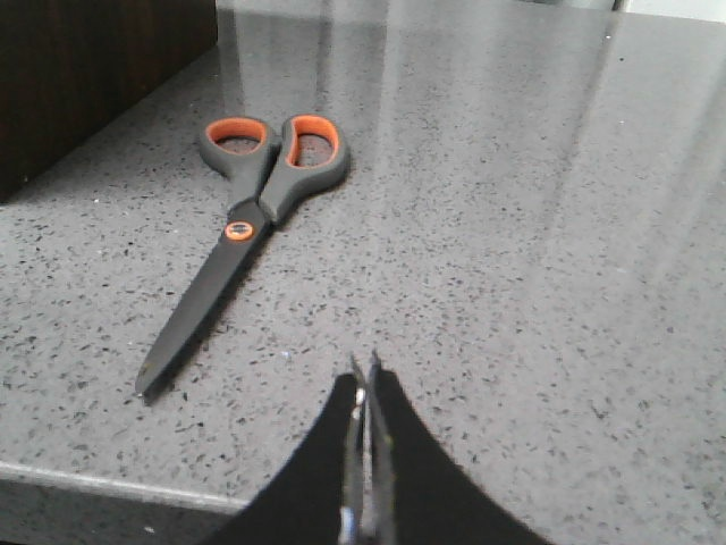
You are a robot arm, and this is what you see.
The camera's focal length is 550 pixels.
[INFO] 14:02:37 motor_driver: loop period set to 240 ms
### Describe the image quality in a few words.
Slightly soft and grainy, but clear enough

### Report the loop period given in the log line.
The loop period is 240 ms.

### So how far is pixel (171, 386) from the scissors at (255, 193)? No need to be exact. Say it as you would aloud.
ten centimetres

### Which object has the greater depth, pixel (305, 495) or pixel (171, 386)?
pixel (171, 386)

### Estimate the distance from the camera to the scissors at (255, 193). No need to be exact. Say it as you would aloud.
twenty-five centimetres

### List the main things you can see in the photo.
Scissors, speckled grey countertop, dark brown object, gripper tips

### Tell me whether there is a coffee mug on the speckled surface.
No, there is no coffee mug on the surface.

### camera to pixel (127, 508) distance pls
No need to be exact. Say it as you would aloud.
fourteen centimetres

